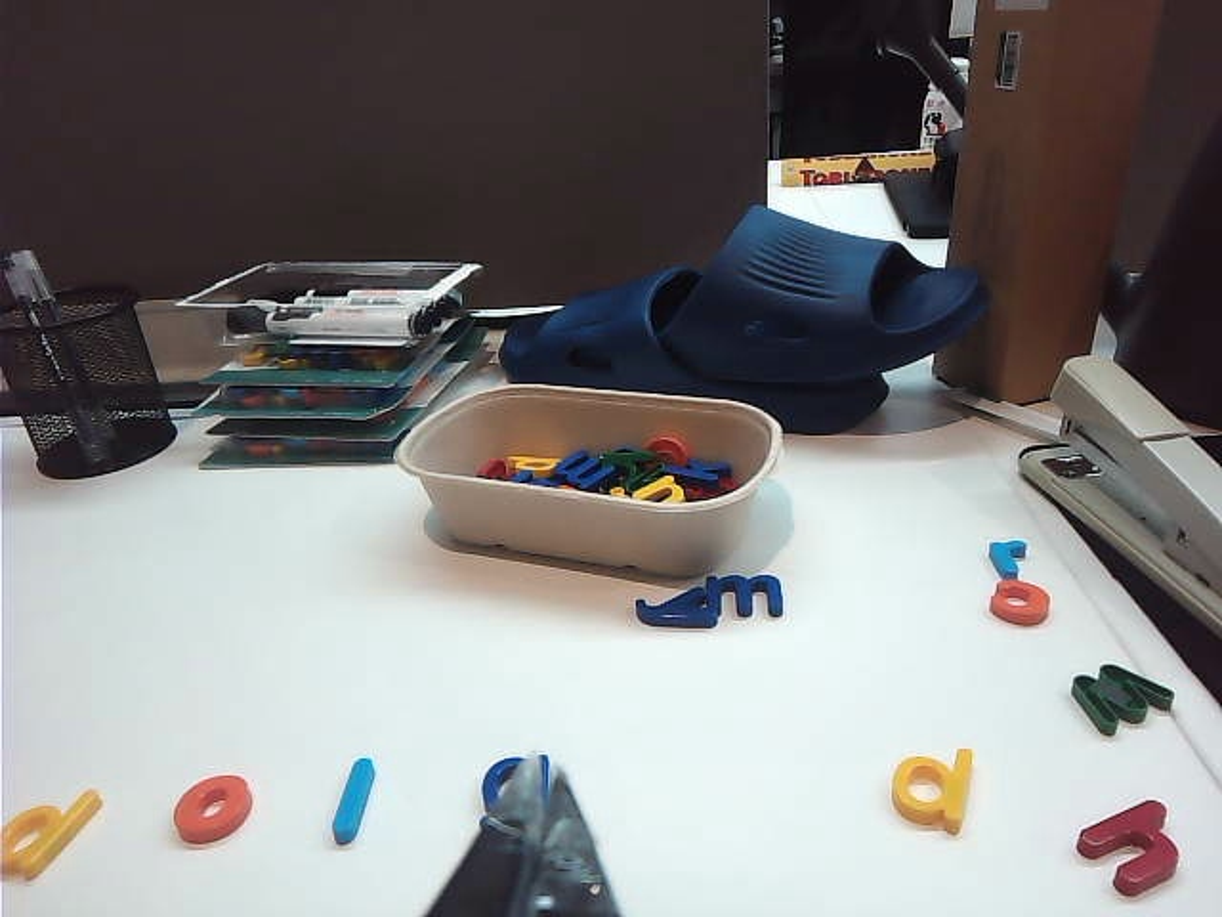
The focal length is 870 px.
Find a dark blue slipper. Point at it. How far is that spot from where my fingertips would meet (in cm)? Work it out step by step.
Where the fingertips would meet: pixel (540, 793), depth: about 9.6 cm
Dark blue slipper: pixel (799, 304), depth: about 49.5 cm
Ahead = object depth - fingertip depth = 49.5 - 9.6 = 39.9 cm
Right of the fingertips: about 11.0 cm
Down from the fingertips: about -12.3 cm
Total distance = sqrt(ahead^2 + right^2 + down^2) = sqrt(39.9^2 + 11.0^2 + (-12.3)^2) = 43.2 cm
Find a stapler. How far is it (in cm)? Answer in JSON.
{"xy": [1131, 472], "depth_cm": 39.1}
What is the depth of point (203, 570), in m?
0.44
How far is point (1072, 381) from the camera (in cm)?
42.0
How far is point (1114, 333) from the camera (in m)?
0.56
